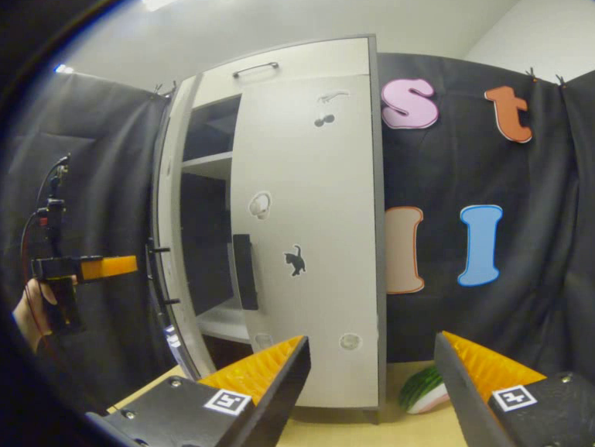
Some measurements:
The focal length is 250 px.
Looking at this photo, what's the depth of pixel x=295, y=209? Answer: ~43.9 cm.
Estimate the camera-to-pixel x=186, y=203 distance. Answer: ~63.0 cm.
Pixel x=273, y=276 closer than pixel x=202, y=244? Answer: Yes.
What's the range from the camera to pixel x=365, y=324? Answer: ~41.0 cm.
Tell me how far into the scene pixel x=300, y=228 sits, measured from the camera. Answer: ~43.7 cm.
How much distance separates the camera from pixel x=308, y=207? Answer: ~43.2 cm.
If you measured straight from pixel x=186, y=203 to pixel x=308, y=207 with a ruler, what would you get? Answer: ~38.4 cm.
